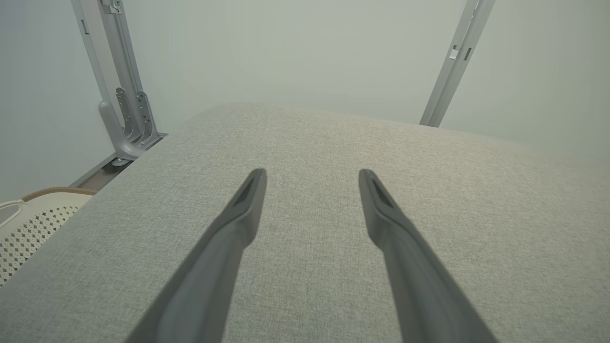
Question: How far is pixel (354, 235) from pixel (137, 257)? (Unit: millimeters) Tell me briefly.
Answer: About 192 mm.

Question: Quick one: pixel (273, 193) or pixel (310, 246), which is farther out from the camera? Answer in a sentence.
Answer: Pixel (273, 193) lies farther out.

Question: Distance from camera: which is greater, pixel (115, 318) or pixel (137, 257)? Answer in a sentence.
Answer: That would be pixel (137, 257).

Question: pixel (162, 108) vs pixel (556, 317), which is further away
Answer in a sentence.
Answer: Pixel (162, 108) is farther.

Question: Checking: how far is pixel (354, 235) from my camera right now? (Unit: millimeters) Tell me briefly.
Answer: Roughly 222 mm.

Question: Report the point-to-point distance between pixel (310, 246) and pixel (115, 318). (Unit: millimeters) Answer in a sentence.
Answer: My estimate is 154 mm.

